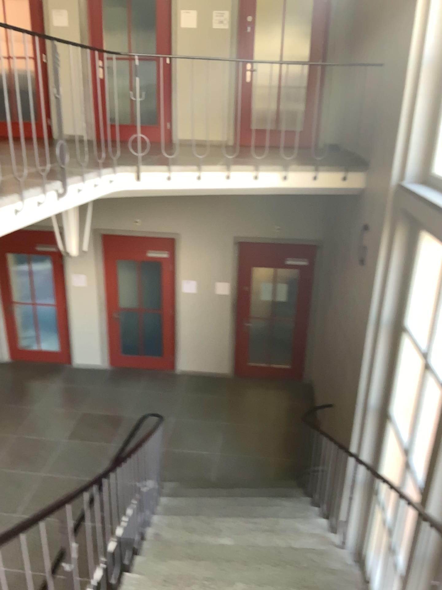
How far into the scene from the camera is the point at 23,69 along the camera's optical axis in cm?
279

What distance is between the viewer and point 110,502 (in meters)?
2.92

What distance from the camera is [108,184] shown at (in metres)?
4.16

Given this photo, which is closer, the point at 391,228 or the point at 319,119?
the point at 391,228

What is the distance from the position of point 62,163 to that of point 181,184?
128 cm

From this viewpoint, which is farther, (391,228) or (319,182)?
(319,182)

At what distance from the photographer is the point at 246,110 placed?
4.55 meters

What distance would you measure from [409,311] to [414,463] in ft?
3.88

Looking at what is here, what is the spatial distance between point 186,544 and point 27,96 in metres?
3.34

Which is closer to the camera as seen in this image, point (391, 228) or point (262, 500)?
point (391, 228)

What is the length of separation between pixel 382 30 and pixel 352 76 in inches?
16.8

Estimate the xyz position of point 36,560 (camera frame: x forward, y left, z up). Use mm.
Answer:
(1934, 721, -1037)

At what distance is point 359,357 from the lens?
4672mm

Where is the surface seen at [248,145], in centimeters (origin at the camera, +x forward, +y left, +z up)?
(462, -25, 138)

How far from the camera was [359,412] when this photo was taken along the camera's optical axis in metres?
4.71

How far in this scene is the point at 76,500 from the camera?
2.36m

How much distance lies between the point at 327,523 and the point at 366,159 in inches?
129

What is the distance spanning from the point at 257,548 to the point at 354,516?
91 centimetres

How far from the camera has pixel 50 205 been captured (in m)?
3.40

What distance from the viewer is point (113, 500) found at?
9.75 ft

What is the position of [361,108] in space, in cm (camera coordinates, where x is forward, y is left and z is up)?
(447, -126, 166)
